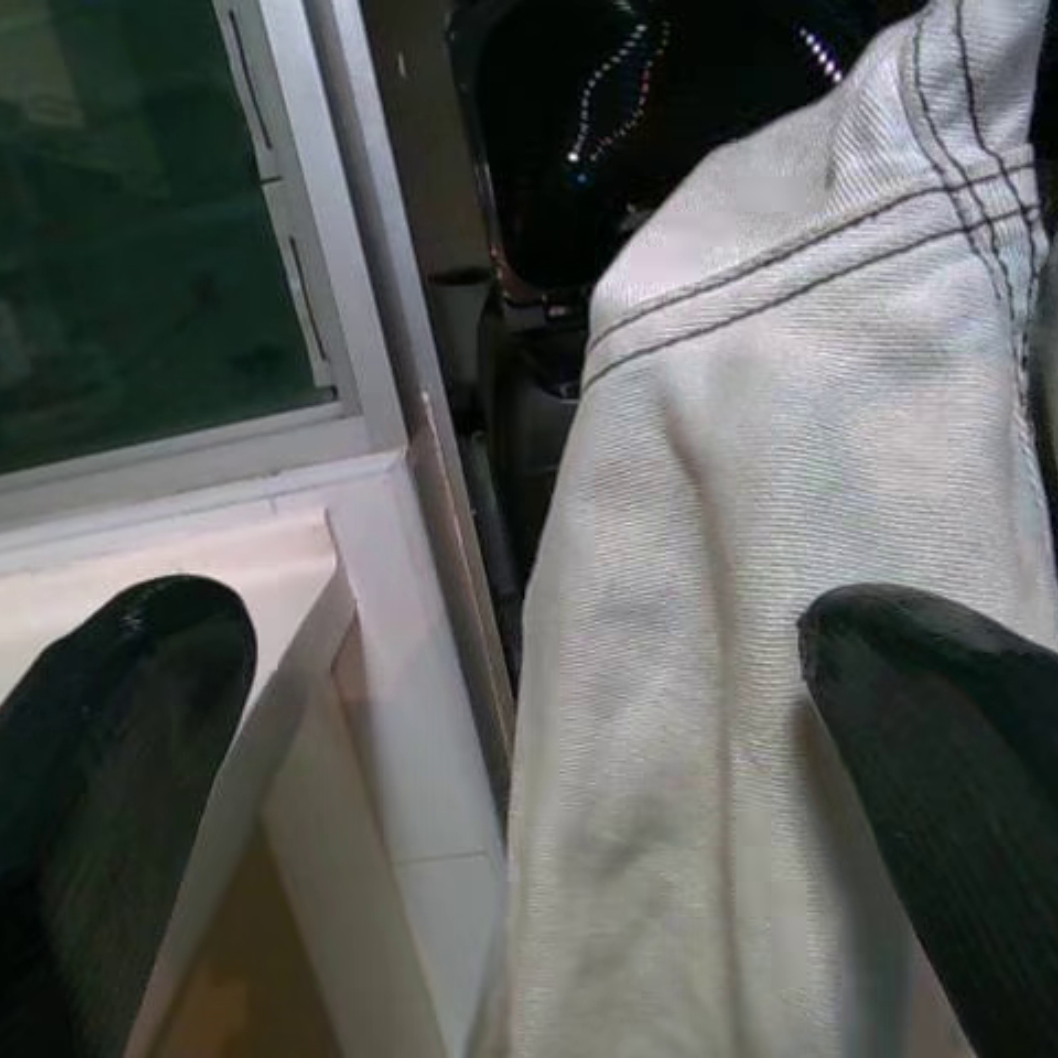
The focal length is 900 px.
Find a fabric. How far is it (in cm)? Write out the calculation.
Position in the image: (799, 428)
Opposite edges: (550, 521), (1048, 537)
Apparent size = √((1048 − 550)² + (537 − 521)²) = 498 px
Actual size ≈ 6.5 cm
Distance = focal length × actual size ÷ apparent size = 900 × 6.5 ÷ 498 = 11.7 cm
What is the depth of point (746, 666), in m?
0.114
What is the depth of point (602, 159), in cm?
86.3
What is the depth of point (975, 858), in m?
0.073
